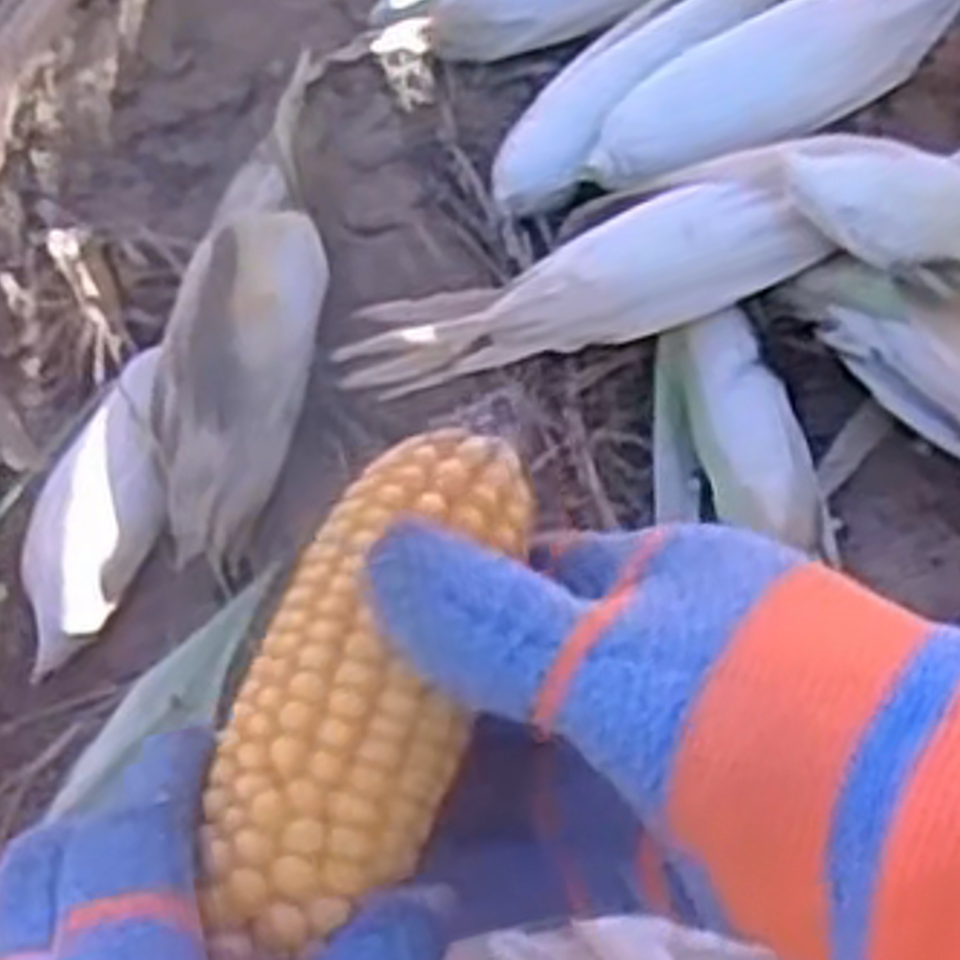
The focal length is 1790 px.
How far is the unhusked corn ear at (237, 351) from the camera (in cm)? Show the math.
Opposite edges: (307, 50), (181, 566)
True span ≈ 28.1 cm
Span in the image = √((307 − 181)² + (566 − 50)²) = 531 px
Distance = focal length × true span ÷ span in the image = 1790 × 28.1 ÷ 531 = 94.7 cm
